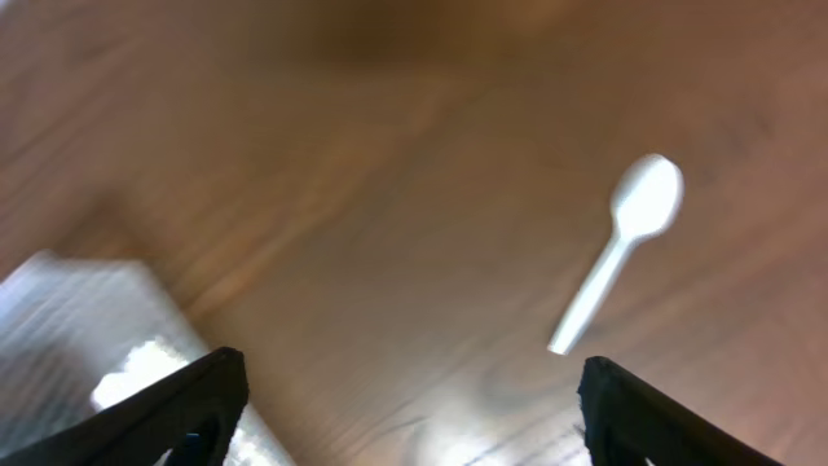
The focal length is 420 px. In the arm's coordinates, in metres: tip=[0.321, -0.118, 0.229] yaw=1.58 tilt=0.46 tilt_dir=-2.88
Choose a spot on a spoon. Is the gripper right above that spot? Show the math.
Spoon: at (644, 202)
Going straight down, the gripper lands at: (448, 279)
Offset right in the image ≈ 0.148 m
Offset up in the image ≈ 0.062 m
Image right, in the arm's axes = (cos(yaw), sin(yaw)) = (cos(1.58), sin(1.58)) = (-0.009, 1.000)
Image up, in the arm's axes = (-sin(yaw), cos(yaw)) = (-1.000, -0.009)
Move = offset right × image right + offset up × image up = 0.148 × (-0.009, 1.000) + 0.062 × (-1.000, -0.009) = (-0.063, 0.147) m
New position = tip + move = (0.321, -0.118) + (-0.063, 0.147) = (0.258, 0.029) m
Distance to move = √((-0.063)² + 0.147²) = 0.160 m
Lined up (within 0.02 m)? 0.160 ≥ 0.02, so no
